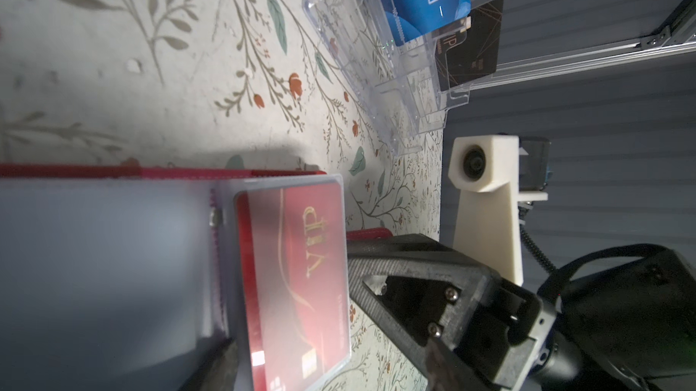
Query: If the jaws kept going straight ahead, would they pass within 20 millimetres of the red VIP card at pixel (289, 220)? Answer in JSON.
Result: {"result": false}
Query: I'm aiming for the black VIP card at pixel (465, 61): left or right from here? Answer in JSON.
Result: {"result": "right"}
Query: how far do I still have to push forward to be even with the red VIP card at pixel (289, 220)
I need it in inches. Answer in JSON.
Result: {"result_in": 1.2}
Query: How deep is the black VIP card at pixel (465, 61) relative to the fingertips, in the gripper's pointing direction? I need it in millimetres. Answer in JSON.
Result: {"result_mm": 214}
